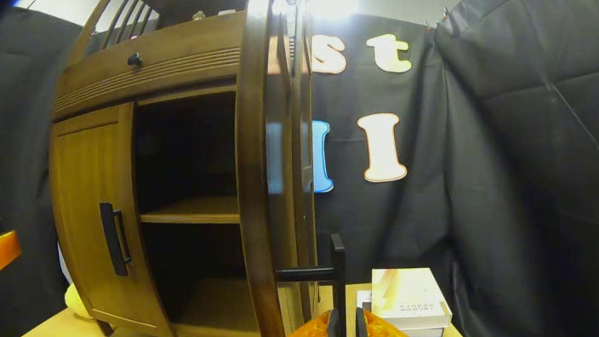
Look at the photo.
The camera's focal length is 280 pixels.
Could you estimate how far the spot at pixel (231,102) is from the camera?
~479 mm

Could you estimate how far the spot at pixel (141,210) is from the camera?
~435 mm

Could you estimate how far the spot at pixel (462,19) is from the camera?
~852 mm

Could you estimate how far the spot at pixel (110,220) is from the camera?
~369 mm

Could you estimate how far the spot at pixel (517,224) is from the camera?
~612 mm

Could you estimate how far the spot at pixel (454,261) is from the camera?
~905 mm

